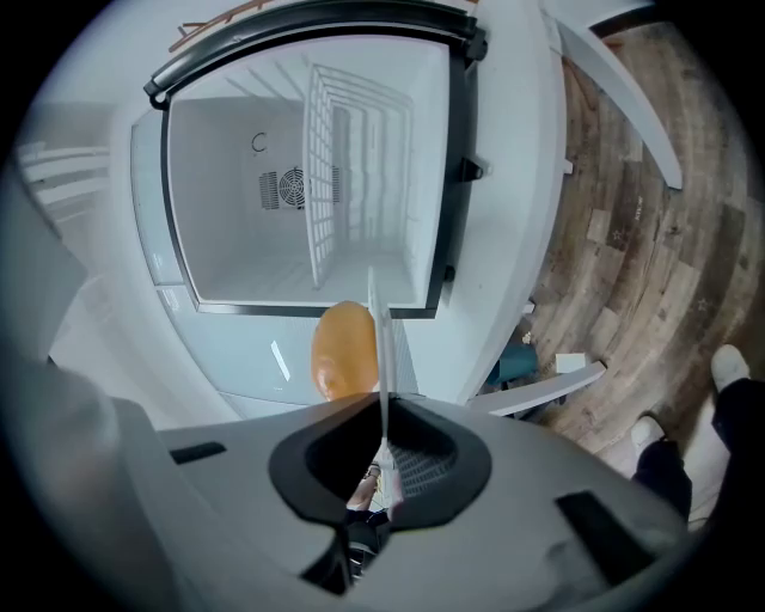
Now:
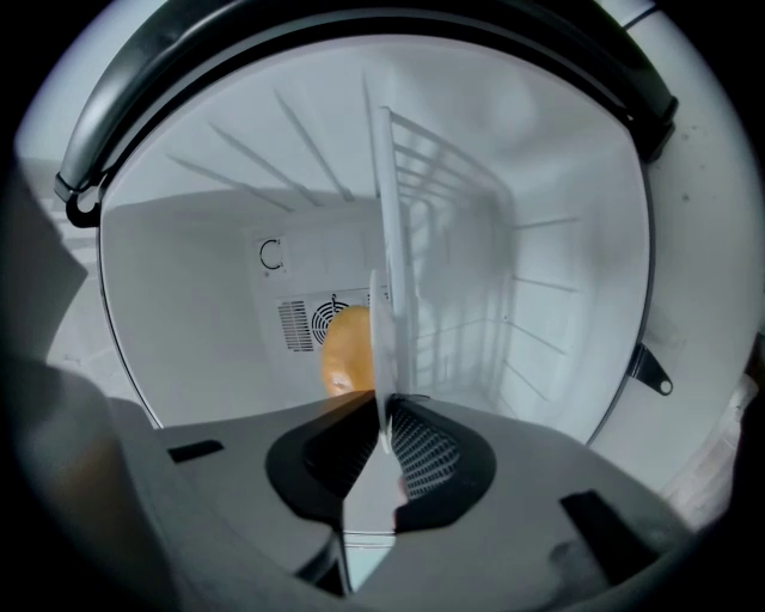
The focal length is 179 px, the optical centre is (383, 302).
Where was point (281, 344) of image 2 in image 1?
[258, 204]
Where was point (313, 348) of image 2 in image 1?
[279, 206]
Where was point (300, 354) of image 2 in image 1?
[270, 211]
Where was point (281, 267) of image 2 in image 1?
[265, 150]
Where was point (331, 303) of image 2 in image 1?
[293, 169]
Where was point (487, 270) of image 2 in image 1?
[402, 156]
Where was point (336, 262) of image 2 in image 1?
[300, 145]
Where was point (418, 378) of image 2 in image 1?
[350, 234]
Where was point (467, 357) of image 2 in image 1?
[387, 222]
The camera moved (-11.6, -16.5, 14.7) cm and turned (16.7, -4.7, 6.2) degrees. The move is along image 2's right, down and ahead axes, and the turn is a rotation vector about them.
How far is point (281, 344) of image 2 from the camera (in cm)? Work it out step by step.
In image 1: (258, 204)
Lens distortion: too large to triangulate
Depth by eye ~ 28.2 cm
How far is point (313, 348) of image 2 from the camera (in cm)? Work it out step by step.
In image 1: (279, 206)
Lens distortion: too large to triangulate
Depth by eye ~ 28.2 cm
